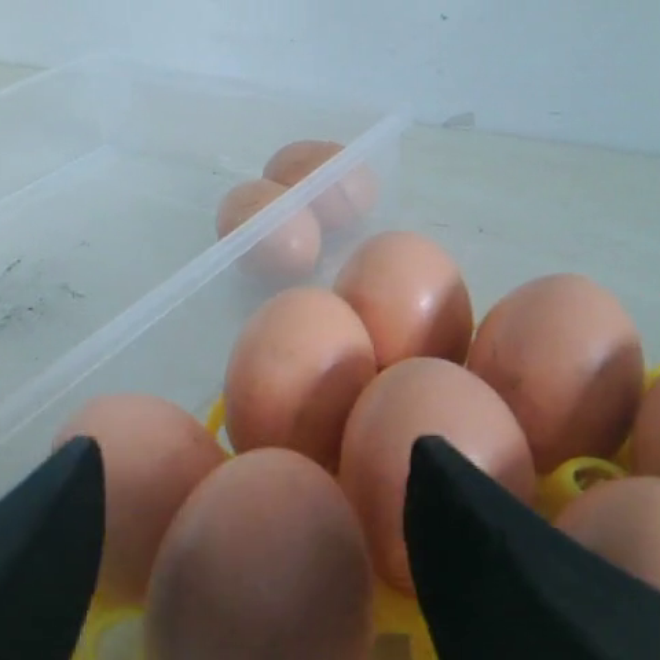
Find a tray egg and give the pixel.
[259, 552]
